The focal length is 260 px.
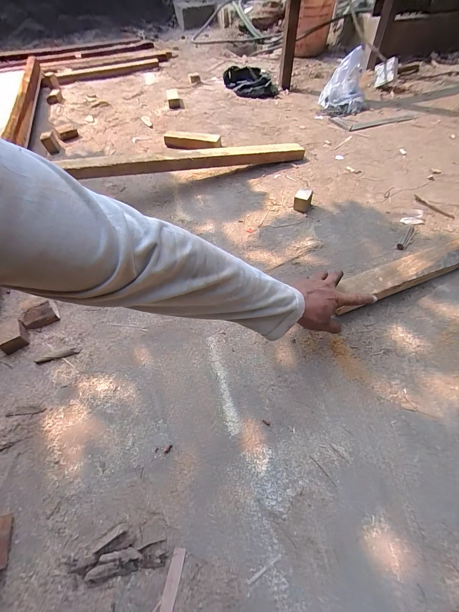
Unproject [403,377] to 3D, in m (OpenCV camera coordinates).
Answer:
(0.314, 0.129, 0.462)

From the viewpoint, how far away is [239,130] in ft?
3.489

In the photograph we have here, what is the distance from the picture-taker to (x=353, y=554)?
12.96 inches

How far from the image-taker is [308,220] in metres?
0.736

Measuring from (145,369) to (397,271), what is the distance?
55.6 cm

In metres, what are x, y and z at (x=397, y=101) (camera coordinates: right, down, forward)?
(0.790, -0.962, 1.203)

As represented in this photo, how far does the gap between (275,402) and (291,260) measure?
0.354 meters

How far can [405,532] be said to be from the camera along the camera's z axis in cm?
33.8

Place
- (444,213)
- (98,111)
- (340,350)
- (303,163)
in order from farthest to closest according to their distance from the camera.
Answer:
(98,111)
(303,163)
(444,213)
(340,350)

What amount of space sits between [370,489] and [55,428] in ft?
1.662

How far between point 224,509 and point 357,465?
0.684ft

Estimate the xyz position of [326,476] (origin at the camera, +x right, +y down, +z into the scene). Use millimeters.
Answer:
(144, 254, 379)

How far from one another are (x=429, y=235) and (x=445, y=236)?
0.034 meters

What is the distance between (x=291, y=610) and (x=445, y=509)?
240 mm

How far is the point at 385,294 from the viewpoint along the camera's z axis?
21.16 inches

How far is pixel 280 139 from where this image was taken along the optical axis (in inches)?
40.99

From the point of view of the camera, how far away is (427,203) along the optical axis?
73.5cm

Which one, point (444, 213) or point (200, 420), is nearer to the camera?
point (200, 420)

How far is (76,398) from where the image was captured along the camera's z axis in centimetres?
46.4

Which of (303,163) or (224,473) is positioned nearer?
(224,473)

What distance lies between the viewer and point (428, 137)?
0.966 m

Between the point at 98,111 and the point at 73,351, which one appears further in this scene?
the point at 98,111

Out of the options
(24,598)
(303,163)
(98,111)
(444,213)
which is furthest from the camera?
(98,111)
